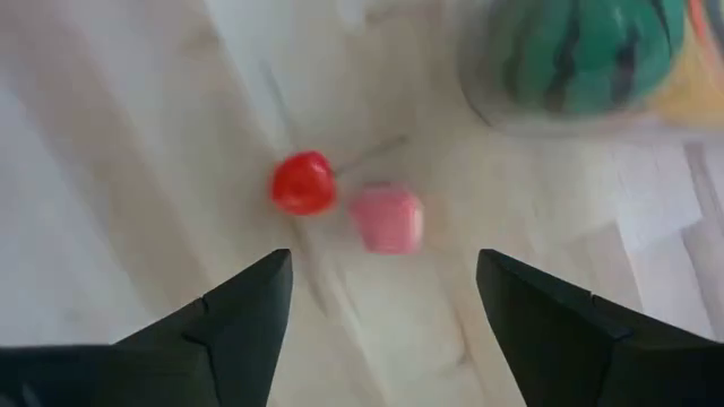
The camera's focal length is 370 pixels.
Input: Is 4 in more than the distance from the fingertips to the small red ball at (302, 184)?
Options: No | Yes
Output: Yes
